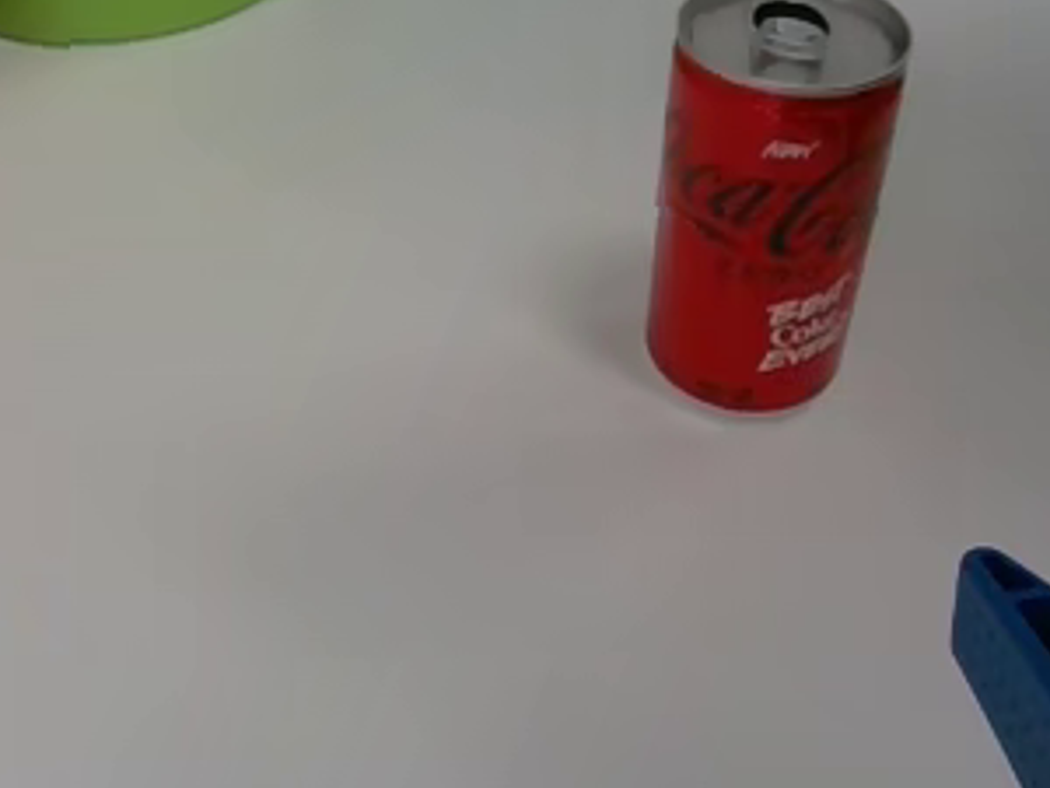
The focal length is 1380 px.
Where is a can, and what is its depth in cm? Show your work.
Location: (778, 190)
Opposite edges: (659, 179), (878, 206)
Size in pixels = sqrt((878 - 659)^2 + (206 - 179)^2) = 221 px
Actual size: about 5.1 cm
Distance from the camera = focal length * actual size / size in pixels = 1380 * 5.1 / 221 = 31.8 cm
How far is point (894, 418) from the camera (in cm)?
35.1
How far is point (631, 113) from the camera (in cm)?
46.6
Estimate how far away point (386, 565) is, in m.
0.319
